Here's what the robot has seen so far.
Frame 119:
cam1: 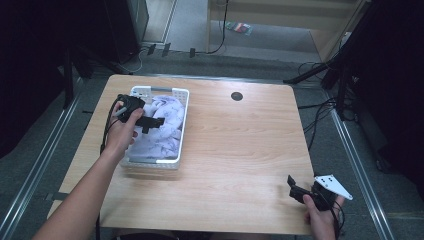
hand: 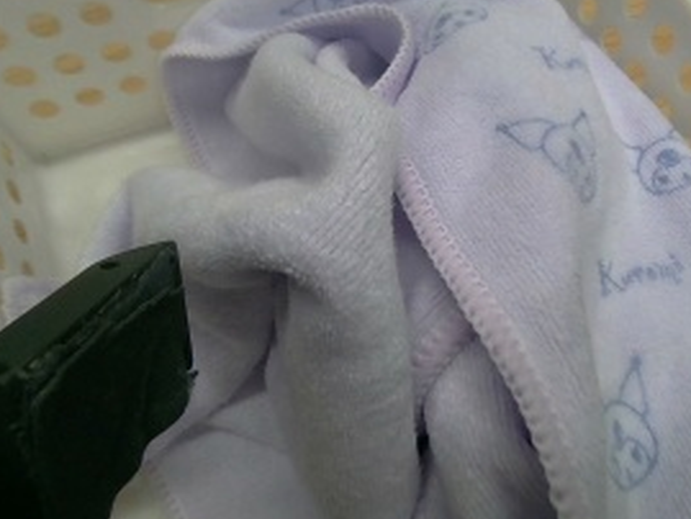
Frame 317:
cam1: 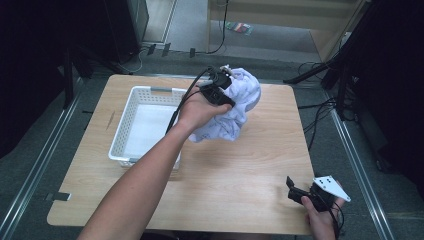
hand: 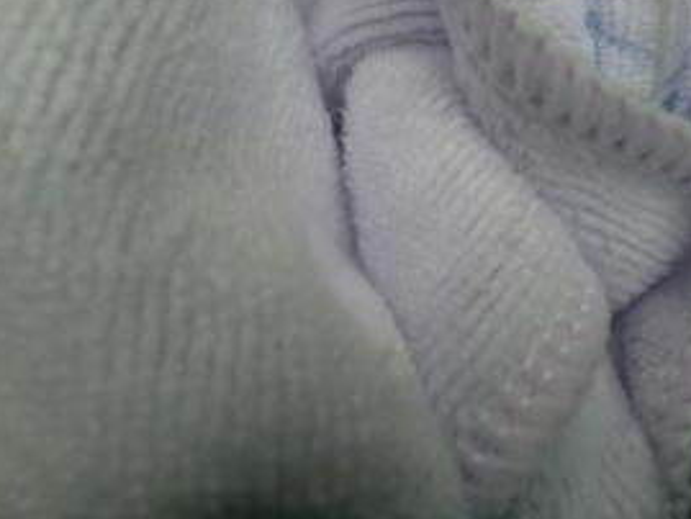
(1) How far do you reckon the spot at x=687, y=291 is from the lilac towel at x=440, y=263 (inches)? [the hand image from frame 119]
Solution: 2.6
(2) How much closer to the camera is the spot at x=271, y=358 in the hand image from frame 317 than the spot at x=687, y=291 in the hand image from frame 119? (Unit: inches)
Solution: 2.7
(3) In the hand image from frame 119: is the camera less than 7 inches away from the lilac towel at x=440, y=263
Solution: Yes.
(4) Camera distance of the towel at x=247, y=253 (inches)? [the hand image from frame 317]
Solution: 2.3
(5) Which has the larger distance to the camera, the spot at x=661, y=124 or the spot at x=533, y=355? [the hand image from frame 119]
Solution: spot at x=661, y=124
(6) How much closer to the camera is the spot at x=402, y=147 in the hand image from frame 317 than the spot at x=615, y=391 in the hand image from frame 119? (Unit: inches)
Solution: 1.8
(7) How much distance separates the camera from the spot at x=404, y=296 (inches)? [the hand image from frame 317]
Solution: 2.5
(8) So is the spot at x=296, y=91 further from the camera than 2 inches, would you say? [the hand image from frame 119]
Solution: Yes.
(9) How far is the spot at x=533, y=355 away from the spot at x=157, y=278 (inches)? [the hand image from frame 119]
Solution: 2.3
